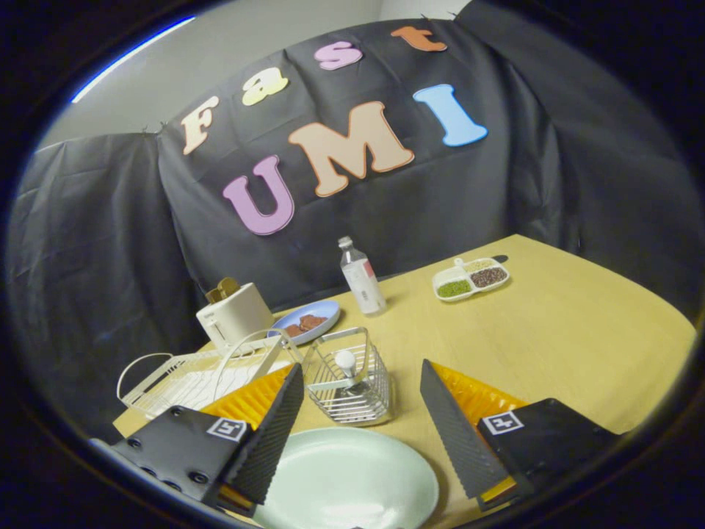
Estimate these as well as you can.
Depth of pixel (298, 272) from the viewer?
approximately 0.908 m
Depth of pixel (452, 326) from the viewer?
approximately 0.340 m
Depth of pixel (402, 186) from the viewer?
approximately 0.712 m
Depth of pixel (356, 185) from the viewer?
approximately 0.753 m
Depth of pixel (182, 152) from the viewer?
approximately 0.820 m
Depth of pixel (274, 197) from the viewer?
approximately 0.825 m
